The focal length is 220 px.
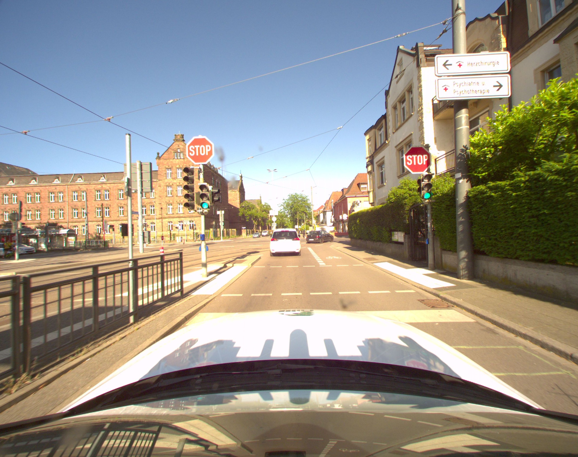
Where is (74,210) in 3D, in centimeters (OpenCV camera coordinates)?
(-4908, -373, 4855)

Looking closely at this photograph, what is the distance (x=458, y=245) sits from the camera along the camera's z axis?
5.75 metres

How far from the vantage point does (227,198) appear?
217 ft

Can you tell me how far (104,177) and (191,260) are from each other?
53398mm

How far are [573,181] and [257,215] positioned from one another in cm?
7757

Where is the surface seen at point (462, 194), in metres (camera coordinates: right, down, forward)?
(4.42, -0.84, 5.64)

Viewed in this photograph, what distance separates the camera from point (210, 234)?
154 ft

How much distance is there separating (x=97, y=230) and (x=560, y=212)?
217ft

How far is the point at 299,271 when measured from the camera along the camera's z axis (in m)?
7.83

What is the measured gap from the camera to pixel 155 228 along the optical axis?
157ft

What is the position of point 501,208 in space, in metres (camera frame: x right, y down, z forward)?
(4.53, -0.40, 4.70)

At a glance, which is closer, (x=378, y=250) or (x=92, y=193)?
(x=378, y=250)

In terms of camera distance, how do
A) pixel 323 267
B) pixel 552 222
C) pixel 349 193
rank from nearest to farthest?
pixel 552 222 → pixel 323 267 → pixel 349 193

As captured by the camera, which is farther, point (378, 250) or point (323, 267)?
point (378, 250)

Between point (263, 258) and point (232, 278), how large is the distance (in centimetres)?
499

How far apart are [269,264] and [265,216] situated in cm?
6882

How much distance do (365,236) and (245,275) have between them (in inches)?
361

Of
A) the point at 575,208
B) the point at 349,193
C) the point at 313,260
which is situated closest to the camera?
the point at 575,208

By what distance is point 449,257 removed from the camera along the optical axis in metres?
6.62

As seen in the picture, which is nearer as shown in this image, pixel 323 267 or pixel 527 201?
pixel 527 201

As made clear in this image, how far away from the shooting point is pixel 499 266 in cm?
501

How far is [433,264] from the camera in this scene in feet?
23.2

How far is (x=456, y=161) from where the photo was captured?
227 inches
